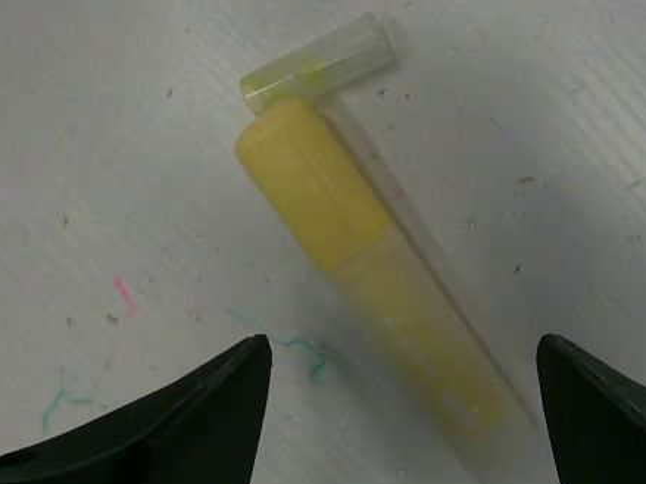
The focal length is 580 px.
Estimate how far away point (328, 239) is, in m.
0.146
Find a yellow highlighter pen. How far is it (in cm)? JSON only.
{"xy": [289, 150], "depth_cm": 14.1}
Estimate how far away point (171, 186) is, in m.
0.168
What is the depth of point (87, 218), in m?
0.175
